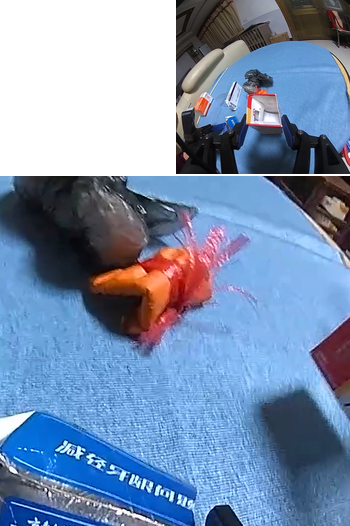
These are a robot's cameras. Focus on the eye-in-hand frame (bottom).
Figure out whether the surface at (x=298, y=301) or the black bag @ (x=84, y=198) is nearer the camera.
The black bag @ (x=84, y=198).
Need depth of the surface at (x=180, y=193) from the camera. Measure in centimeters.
33.6 centimeters.
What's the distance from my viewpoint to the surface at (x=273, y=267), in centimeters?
30.6 centimeters.
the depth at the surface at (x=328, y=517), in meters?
0.168 meters.
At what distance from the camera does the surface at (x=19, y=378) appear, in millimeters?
147 millimeters.
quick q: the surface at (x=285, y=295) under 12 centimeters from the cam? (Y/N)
N.
